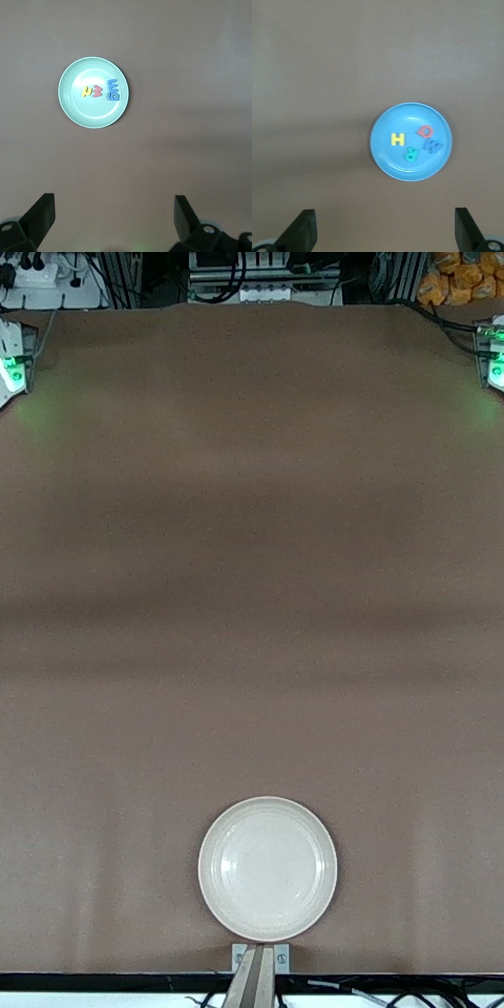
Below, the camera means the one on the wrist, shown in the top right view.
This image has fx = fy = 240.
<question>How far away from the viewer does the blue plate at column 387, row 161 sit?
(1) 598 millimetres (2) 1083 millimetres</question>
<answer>(1)</answer>
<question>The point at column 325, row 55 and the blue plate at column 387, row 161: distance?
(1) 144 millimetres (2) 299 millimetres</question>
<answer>(2)</answer>
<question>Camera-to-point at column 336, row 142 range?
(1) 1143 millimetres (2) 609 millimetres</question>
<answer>(2)</answer>
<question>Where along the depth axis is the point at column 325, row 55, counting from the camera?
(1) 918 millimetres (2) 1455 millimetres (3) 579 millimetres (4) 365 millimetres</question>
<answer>(3)</answer>
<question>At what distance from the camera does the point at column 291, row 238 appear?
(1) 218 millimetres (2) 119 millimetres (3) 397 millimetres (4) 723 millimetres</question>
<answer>(2)</answer>
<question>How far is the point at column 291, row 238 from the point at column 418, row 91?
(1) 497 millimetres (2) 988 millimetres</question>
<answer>(1)</answer>
